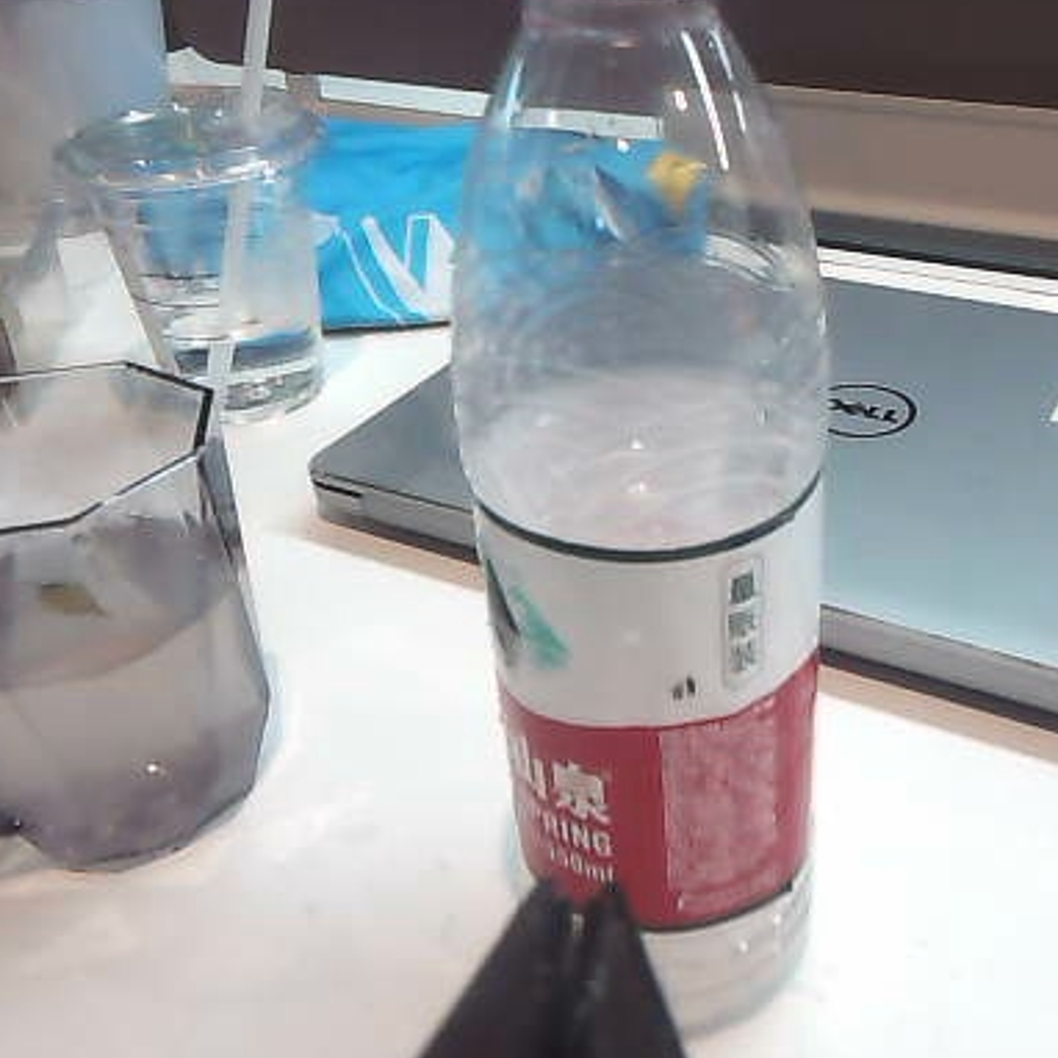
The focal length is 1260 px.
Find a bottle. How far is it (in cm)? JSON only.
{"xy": [638, 366], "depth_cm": 18.3}
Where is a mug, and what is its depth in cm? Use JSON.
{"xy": [34, 533], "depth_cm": 25.3}
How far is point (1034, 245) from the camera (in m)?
0.652
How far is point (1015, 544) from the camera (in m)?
0.374
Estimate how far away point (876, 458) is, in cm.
42.0
